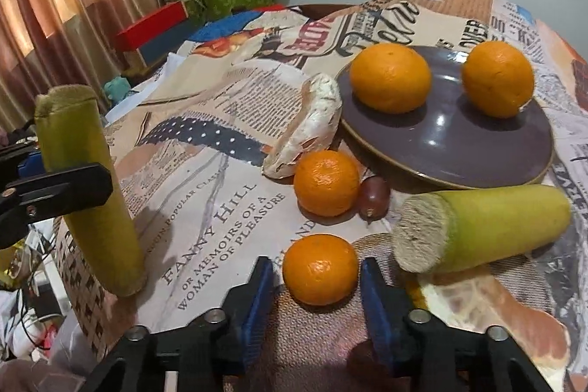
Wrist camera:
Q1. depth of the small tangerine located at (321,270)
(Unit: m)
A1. The small tangerine located at (321,270) sits about 0.106 m away.

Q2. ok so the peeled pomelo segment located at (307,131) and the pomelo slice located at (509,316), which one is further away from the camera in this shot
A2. I'd go with the peeled pomelo segment.

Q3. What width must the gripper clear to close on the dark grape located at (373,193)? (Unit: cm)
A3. It's about 1.8 cm across.

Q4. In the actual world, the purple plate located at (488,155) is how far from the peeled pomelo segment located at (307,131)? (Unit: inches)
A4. Roughly 5.2 in in a straight line.

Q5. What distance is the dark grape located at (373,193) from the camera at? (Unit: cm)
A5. 14.6 cm from the camera.

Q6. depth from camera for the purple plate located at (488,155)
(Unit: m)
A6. Its depth is about 0.166 m.

